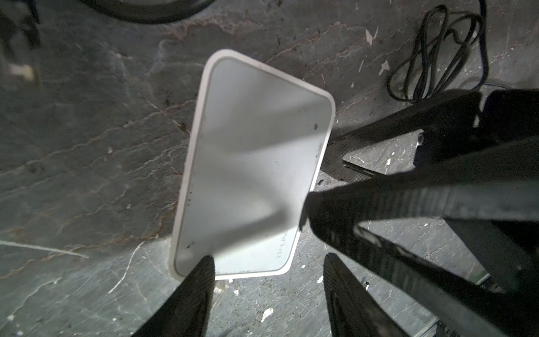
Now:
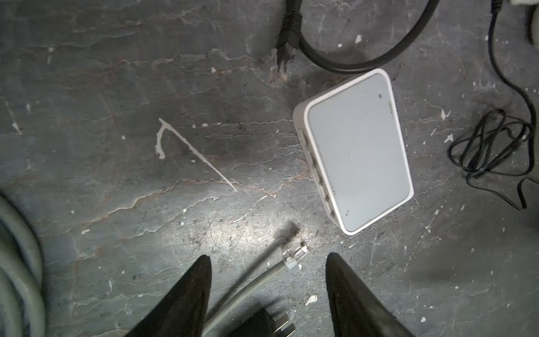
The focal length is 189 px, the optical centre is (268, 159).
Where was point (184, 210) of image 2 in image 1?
[10, 317]
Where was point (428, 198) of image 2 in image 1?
[374, 150]
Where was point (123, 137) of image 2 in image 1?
out of view
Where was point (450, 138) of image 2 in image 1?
[386, 66]
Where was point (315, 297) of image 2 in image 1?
[270, 310]
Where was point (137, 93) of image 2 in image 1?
out of view
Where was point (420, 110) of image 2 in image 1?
[334, 41]
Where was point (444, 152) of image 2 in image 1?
[381, 88]
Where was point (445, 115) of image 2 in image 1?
[371, 37]
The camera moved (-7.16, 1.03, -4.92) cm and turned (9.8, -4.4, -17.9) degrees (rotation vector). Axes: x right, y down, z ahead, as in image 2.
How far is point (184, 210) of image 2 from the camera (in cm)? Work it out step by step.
Match in image 1: (10, 317)
Lens distortion: small, but non-square pixels can throw off triangulation
Estimated depth ~ 13.8 cm
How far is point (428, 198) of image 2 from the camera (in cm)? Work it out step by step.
Match in image 1: (374, 150)
Lens distortion: small
Corrected for the turn = (374, 150) rotated by (-9.8, 4.4, 17.9) degrees = (389, 220)
Shift in x = 389 - 428 = -39 px
Pixels from centre = 389 - 268 = 121 px
Depth = (focal length * move right - pixels from centre * move ahead) / shift = (189 * (-7.16) - 121 * (-4.92)) / (-39) = (-1353.24 - (-595.32)) / (-39) = -757.92 / (-39) = 19.4 cm
